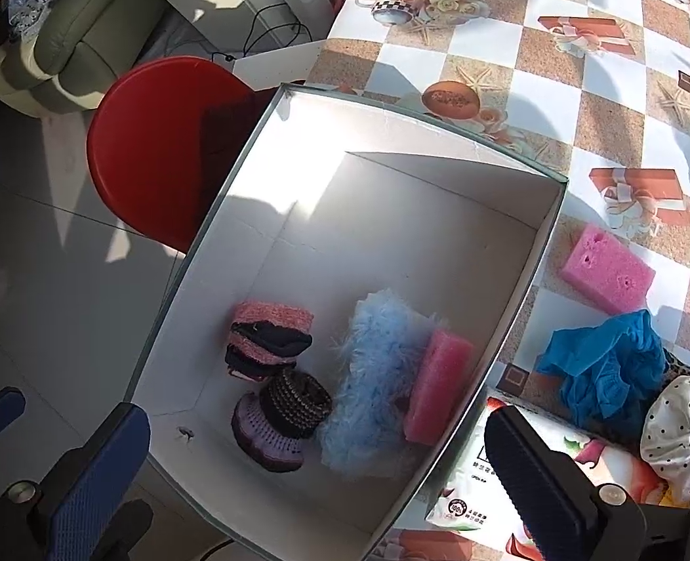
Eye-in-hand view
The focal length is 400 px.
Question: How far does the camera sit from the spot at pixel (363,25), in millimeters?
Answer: 366

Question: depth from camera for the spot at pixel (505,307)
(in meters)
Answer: 0.289

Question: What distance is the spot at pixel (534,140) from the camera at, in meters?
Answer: 0.302

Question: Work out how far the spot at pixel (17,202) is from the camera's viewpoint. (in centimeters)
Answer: 145.8

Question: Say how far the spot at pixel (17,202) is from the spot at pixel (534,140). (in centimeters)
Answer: 210.2

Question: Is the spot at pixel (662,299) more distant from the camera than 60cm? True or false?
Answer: False

